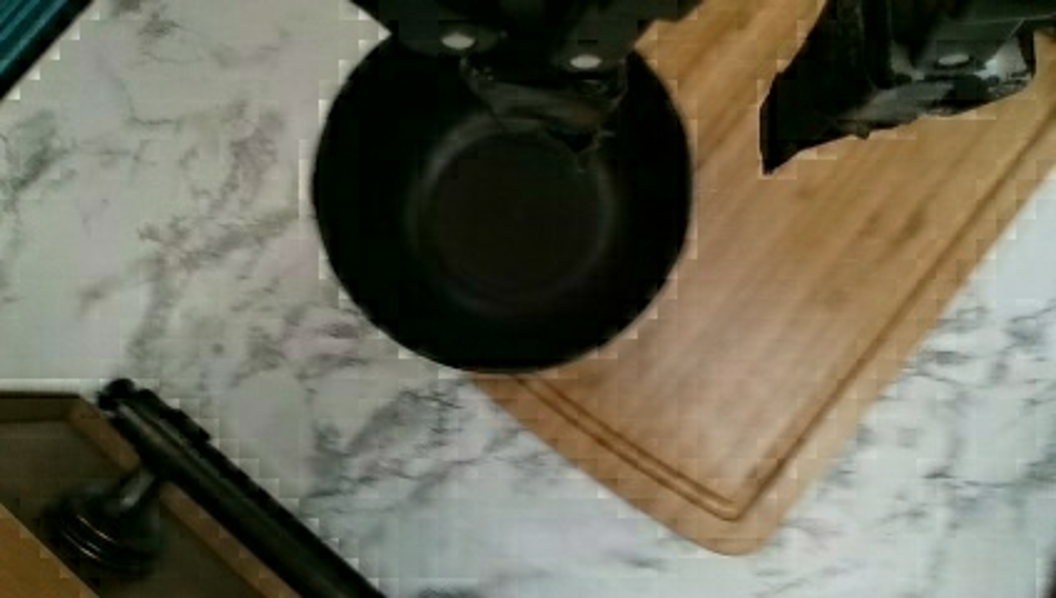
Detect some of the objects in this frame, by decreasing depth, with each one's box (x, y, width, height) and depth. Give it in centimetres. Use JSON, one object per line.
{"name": "black utensil", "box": [314, 40, 378, 331], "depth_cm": 39.9}
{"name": "wooden cutting board", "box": [478, 0, 578, 553], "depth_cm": 38.7}
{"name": "brown wooden box", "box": [0, 394, 296, 204], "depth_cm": 37.3}
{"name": "black knob", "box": [42, 468, 122, 108], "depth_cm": 32.2}

